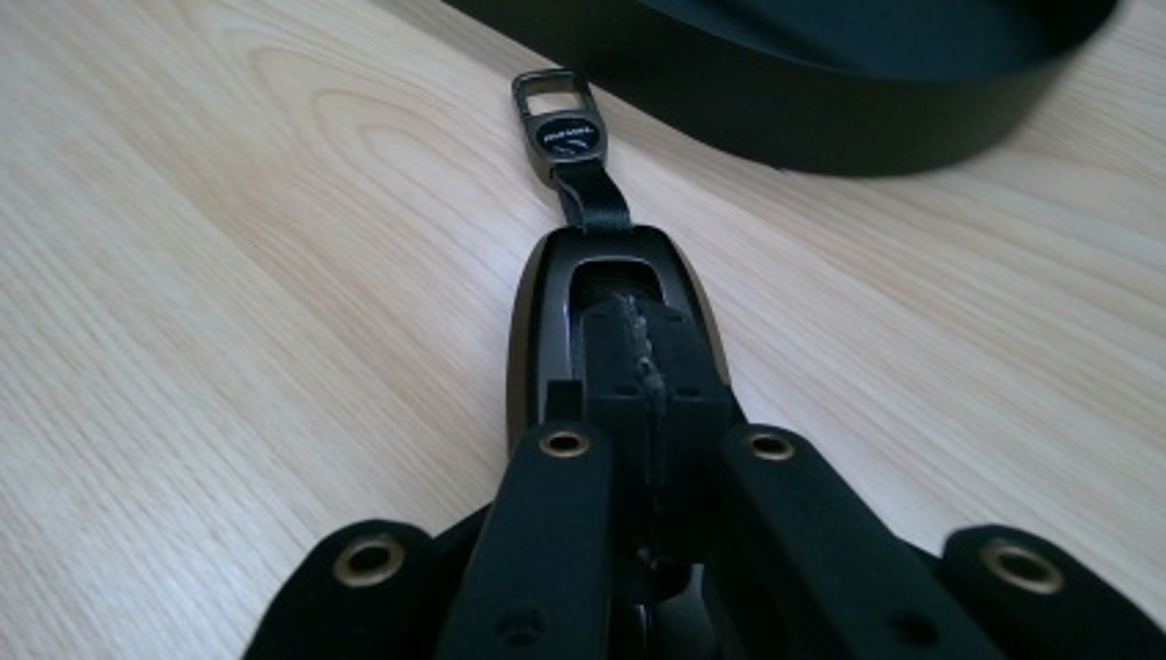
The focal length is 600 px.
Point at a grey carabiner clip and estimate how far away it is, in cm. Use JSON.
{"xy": [565, 130], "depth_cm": 15.6}
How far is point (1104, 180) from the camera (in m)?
0.163
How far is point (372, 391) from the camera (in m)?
0.121
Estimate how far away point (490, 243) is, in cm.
14.3
